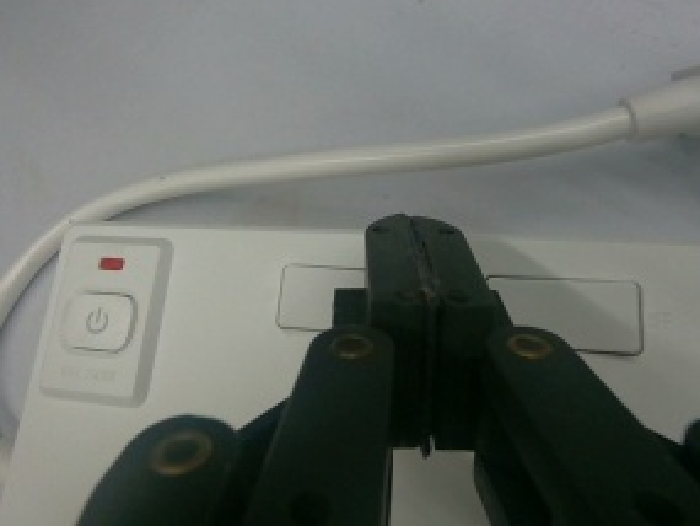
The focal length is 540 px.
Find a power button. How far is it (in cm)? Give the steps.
Pixel: (101, 313)
Endpoints: (99, 293), (99, 350)
Size in the image = 350 − 293 = 57 px
Real size ≈ 1.3 cm
Distance = focal length × real size / size in the image = 540 × 1.3 / 57 = 12.3 cm
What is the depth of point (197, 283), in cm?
12.6
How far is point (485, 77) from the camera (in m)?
0.149
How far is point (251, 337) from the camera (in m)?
0.119
